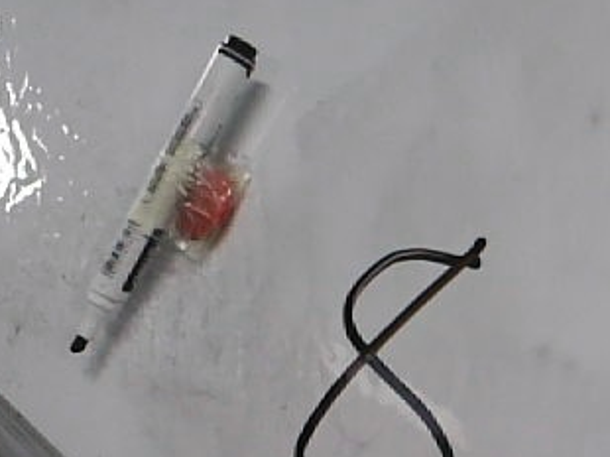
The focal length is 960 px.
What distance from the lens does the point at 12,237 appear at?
1.571ft

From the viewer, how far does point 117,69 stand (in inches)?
18.51

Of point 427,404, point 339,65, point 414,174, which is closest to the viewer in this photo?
point 427,404

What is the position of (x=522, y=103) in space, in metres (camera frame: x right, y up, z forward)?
(0.074, 0.043, 0.326)

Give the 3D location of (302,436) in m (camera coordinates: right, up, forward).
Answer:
(-0.001, -0.074, 0.341)

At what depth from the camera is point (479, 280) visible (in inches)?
12.45

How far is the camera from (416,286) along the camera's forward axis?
0.332 meters

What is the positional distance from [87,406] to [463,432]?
0.177m

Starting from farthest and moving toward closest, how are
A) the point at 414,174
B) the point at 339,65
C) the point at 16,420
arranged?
1. the point at 16,420
2. the point at 339,65
3. the point at 414,174

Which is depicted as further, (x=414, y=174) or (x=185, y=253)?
(x=185, y=253)

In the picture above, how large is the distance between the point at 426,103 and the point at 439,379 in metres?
0.103

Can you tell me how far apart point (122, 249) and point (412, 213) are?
13.4cm

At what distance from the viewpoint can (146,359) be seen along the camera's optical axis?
40.1cm

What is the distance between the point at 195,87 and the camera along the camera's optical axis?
431 millimetres

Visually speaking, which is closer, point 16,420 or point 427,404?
point 427,404

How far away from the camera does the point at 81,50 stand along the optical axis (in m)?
0.491

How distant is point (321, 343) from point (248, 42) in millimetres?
132

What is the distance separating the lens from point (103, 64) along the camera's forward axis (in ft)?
1.568

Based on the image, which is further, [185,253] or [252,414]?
[185,253]

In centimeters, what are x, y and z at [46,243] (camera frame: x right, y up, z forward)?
(-11.7, -0.8, 46.3)

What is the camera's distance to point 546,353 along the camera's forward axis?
11.50 inches
